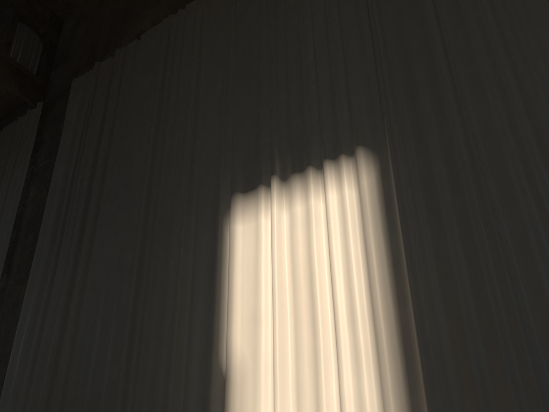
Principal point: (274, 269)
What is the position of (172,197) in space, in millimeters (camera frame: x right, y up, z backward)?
(-1356, 968, -6287)

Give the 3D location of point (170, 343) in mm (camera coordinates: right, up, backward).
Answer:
(-1188, -839, -5397)

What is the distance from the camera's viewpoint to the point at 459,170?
4.15 m

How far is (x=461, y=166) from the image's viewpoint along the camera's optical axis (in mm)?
4168

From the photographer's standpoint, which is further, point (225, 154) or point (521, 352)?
point (225, 154)

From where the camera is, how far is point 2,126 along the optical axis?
11127 millimetres

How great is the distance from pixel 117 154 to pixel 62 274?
6.74ft

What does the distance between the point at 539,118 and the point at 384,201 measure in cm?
143

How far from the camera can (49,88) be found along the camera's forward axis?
34.1 feet

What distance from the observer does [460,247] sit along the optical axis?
3.93m

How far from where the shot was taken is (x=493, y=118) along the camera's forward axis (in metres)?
4.17

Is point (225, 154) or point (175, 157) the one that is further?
point (175, 157)

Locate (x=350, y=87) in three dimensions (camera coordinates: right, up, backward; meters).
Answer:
(0.84, 2.01, -5.20)

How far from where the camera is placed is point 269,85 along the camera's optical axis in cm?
597

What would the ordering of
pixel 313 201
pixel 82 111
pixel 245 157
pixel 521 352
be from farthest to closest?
pixel 82 111
pixel 245 157
pixel 313 201
pixel 521 352

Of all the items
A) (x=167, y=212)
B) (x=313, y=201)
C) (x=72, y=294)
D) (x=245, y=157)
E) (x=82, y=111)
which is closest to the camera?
(x=313, y=201)

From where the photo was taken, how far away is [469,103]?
4.41 meters

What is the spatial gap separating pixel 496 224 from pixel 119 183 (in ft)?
17.7

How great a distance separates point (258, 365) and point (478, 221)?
238cm

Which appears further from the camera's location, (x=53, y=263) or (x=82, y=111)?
(x=82, y=111)

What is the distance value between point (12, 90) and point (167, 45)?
4140mm

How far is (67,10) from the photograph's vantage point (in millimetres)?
11146

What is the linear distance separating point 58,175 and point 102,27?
3848 mm
